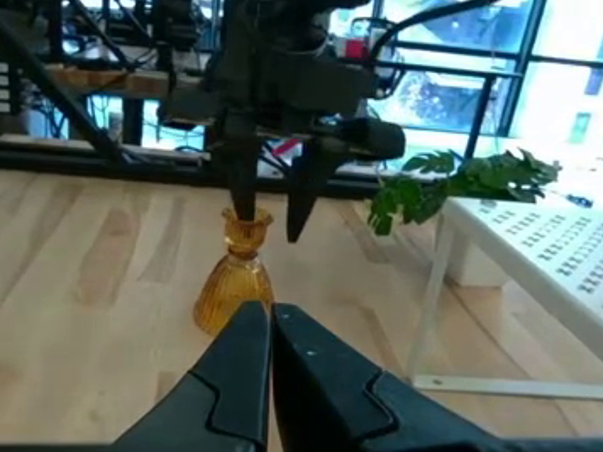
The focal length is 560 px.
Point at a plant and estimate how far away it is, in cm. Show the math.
Location: (507, 175)
Edge pixels: (372, 201), (545, 163)
Apparent size = √((545 − 372)² + (201 − 163)²) = 177 px
Physical size ≈ 16.6 cm
Depth = focal length × physical size / apparent size = 560 × 16.6 / 177 = 52.5 cm
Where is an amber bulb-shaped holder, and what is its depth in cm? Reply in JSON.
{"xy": [239, 283], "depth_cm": 42.8}
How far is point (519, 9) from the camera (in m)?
3.424
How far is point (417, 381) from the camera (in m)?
0.397
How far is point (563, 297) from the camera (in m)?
0.232
